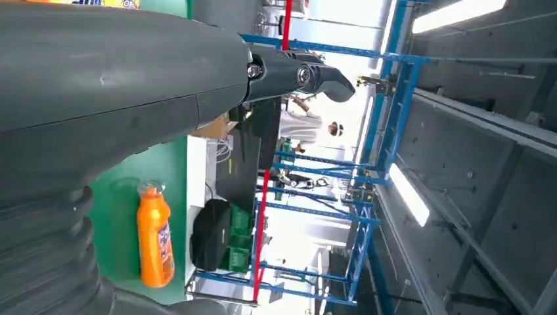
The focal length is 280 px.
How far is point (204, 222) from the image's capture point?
3.569 ft

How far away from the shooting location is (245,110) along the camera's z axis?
2.812ft

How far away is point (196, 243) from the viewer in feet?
3.57

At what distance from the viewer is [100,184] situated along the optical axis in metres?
0.53
